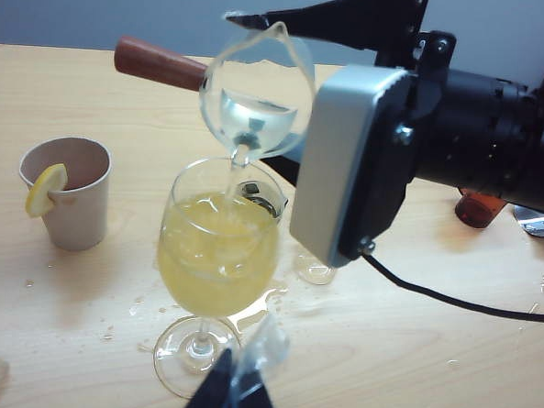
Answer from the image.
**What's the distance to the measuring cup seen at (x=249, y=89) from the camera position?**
21.1 centimeters.

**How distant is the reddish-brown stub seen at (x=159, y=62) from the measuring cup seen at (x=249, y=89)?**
5.0 centimeters.

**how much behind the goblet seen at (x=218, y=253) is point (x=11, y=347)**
10.6 centimeters.

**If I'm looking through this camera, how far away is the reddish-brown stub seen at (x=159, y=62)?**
21.6 centimeters.

